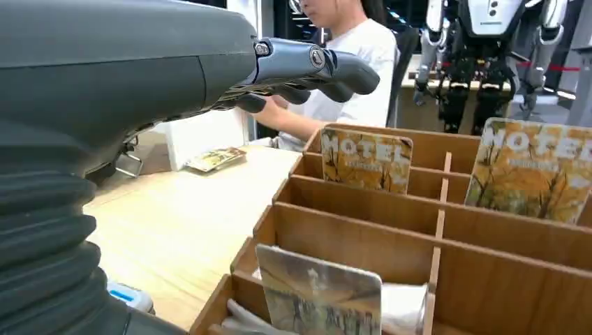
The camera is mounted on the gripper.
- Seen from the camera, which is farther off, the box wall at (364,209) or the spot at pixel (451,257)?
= box wall at (364,209)
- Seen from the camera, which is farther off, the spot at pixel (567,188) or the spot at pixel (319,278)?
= spot at pixel (567,188)
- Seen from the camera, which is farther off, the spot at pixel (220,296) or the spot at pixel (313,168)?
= spot at pixel (313,168)
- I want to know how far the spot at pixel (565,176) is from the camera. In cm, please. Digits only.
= 15.5
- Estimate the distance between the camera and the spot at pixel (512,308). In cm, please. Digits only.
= 14.6
